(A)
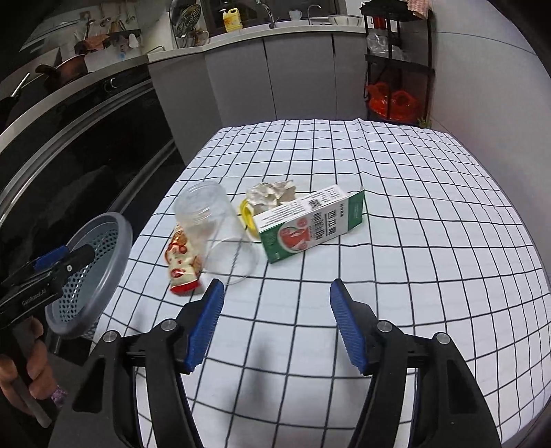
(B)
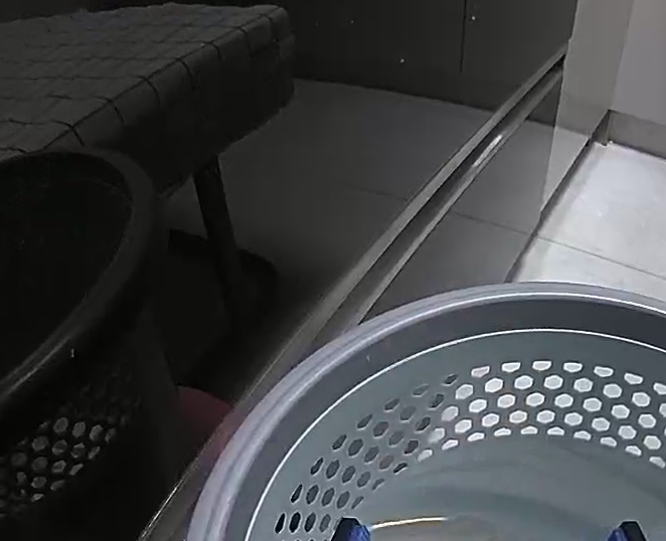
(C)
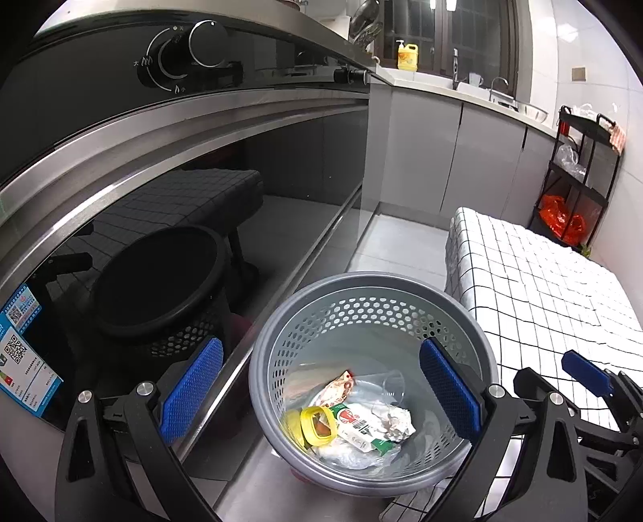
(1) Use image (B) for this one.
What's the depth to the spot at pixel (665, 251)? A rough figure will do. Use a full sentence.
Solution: Seen from the camera, the spot at pixel (665, 251) lies at a depth of 97 cm.
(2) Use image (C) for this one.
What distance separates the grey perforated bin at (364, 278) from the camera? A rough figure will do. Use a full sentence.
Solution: Relative to the camera, the grey perforated bin at (364, 278) sits at a depth of 32 cm.
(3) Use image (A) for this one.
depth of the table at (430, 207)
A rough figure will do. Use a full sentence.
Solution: From the look of it, the table at (430, 207) is 25 cm from the camera.
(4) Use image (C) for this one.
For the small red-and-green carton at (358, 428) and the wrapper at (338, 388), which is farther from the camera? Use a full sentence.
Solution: Of the small red-and-green carton at (358, 428) and the wrapper at (338, 388), the camera is farther from the wrapper.
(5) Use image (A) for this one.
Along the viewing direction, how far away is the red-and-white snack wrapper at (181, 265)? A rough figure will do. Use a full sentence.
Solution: From the lens, the red-and-white snack wrapper at (181, 265) is about 21 cm away.
